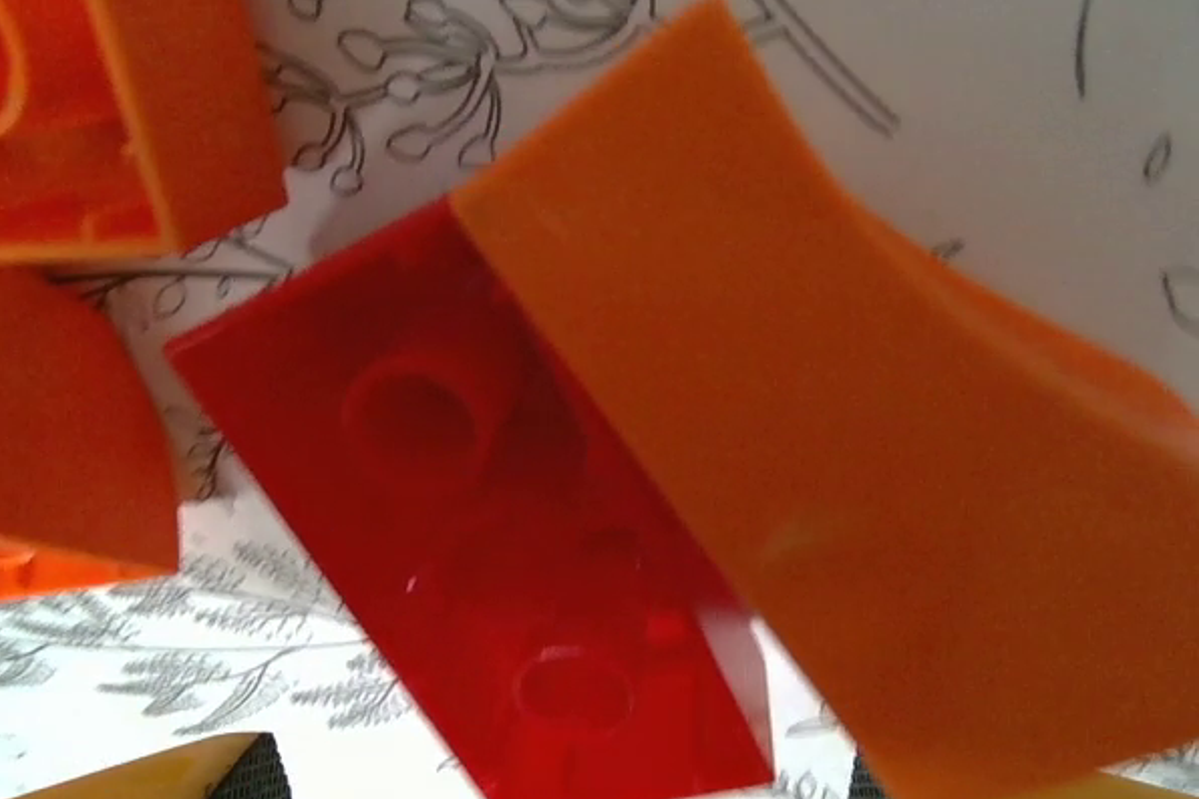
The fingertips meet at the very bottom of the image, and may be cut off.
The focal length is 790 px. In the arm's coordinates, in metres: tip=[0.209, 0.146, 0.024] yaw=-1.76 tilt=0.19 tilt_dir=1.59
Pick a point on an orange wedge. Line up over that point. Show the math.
Orange wedge: pixel (819, 508)
Spot straight below the gripper: (571, 765)
Error right in the image ≈ 0.020 m
Error up in the image ≈ 0.048 m
Image right, in the arm's axes = (cos(yaw), sin(yaw)) = (cos(-1.76), sin(-1.76)) = (-0.188, -0.982)
Image up, in the arm's axes = (-sin(yaw), cos(yaw)) = (0.982, -0.188)
Move = error right * image right + error up * image up = 0.020 * (-0.188, -0.982) + 0.048 * (0.982, -0.188) = (0.043, -0.029) m
Goal = tip + move = (0.209, 0.146) + (0.043, -0.029) = (0.252, 0.117) m
Length of the move = sqrt(0.043^2 + (-0.029)^2) = 0.052 m
Lined up to begin with (within 0.02 m)? 0.052 >= 0.02, so no
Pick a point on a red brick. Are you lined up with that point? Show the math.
Red brick: pixel (495, 588)
Spot straight below the gripper: (571, 765)
Error right in the image ≈ -0.006 m
Error up in the image ≈ 0.031 m
Image right, in the arm's axes = (cos(yaw), sin(yaw)) = (cos(-1.76), sin(-1.76)) = (-0.188, -0.982)
Image up, in the arm's axes = (-sin(yaw), cos(yaw)) = (0.982, -0.188)
Move = error right * image right + error up * image up = -0.006 * (-0.188, -0.982) + 0.031 * (0.982, -0.188) = (0.032, 0.000) m
Goal = tip + move = (0.209, 0.146) + (0.032, 0.000) = (0.241, 0.146) m
Length of the move = sqrt(0.032^2 + 0.000^2) = 0.032 m
Lined up (within 0.02 m)? 0.032 >= 0.02, so no
